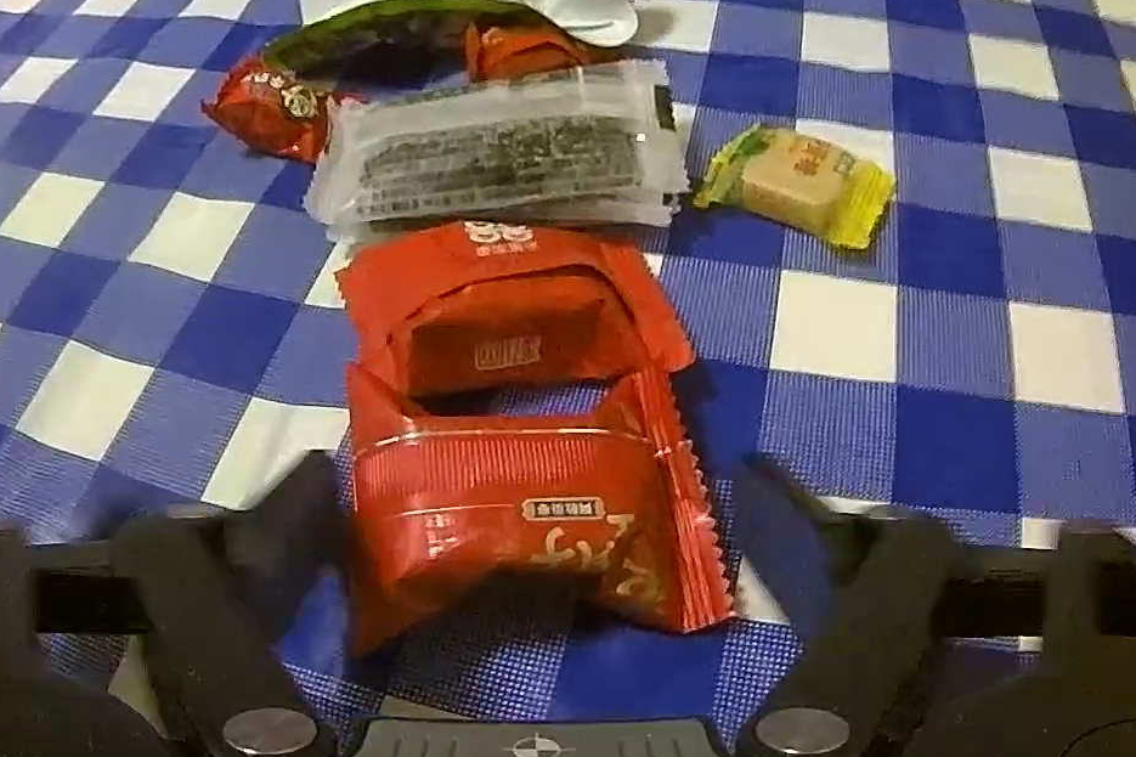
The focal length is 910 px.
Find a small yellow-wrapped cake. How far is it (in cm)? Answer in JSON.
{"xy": [800, 169], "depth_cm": 21.1}
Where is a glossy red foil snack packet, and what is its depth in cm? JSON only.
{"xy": [524, 504], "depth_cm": 14.0}
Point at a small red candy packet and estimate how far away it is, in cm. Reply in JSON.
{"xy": [277, 109], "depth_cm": 24.5}
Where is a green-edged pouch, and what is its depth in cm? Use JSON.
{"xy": [391, 30], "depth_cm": 26.4}
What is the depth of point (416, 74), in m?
0.27
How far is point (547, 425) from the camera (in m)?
0.15
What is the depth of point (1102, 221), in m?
0.20
